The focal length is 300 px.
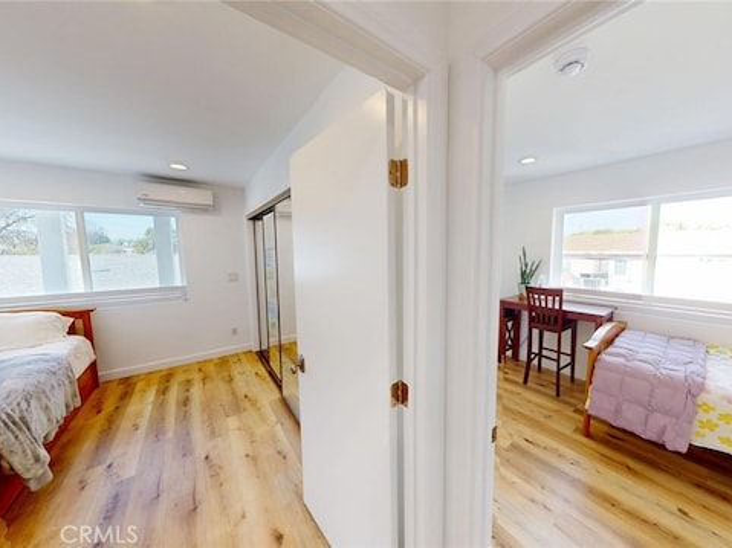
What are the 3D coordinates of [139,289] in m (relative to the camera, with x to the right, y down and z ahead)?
(-2.39, 0.17, 3.63)

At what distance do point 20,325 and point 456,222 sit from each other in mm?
3739

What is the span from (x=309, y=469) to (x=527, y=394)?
2057 millimetres

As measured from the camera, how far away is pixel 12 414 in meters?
1.87

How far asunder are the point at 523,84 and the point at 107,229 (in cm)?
405

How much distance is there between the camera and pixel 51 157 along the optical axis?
295 centimetres

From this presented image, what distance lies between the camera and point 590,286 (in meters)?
2.91

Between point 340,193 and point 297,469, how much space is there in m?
1.80

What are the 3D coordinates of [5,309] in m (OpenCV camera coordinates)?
(-3.12, 0.31, 3.11)

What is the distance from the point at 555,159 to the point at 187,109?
2.84m

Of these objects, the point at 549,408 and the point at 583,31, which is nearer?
the point at 583,31

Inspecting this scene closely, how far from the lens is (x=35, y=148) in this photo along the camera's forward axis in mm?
2714

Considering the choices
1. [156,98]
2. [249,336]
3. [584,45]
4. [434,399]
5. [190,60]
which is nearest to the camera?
[434,399]

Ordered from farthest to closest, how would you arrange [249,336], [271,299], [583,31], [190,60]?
1. [249,336]
2. [271,299]
3. [190,60]
4. [583,31]

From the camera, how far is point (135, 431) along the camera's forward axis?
8.34 feet

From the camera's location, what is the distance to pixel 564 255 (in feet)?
10.1

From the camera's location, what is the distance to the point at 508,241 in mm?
3485

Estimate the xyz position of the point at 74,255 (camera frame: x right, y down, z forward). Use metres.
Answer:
(-2.82, -0.18, 3.40)

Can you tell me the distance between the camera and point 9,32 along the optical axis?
52.7 inches

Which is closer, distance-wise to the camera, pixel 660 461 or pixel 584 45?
pixel 584 45

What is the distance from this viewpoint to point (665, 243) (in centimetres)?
239

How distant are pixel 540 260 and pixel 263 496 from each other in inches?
130

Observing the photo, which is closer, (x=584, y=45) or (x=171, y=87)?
(x=584, y=45)
